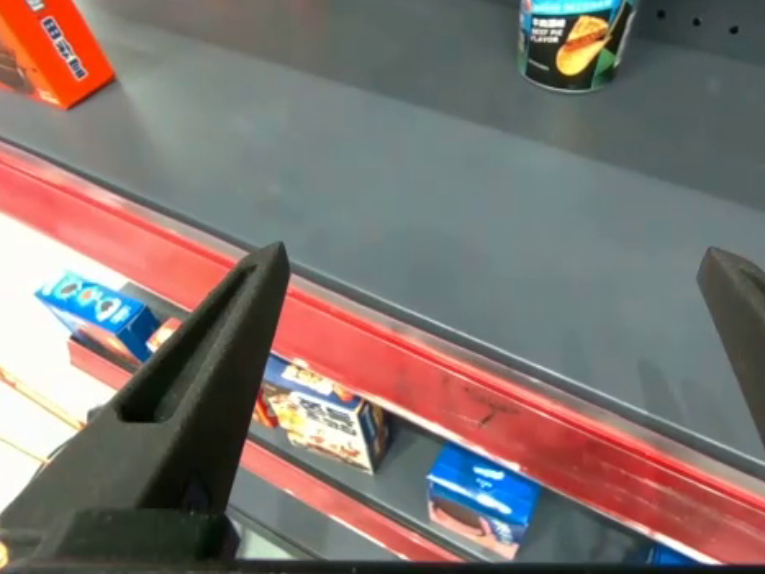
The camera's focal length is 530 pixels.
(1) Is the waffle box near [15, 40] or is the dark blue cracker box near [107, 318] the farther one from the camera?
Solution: the dark blue cracker box
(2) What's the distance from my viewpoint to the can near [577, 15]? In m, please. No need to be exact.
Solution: 0.33 meters
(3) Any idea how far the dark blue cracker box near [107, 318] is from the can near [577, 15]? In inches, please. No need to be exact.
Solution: 24 inches
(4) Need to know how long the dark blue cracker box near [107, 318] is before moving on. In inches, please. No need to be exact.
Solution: 6 inches
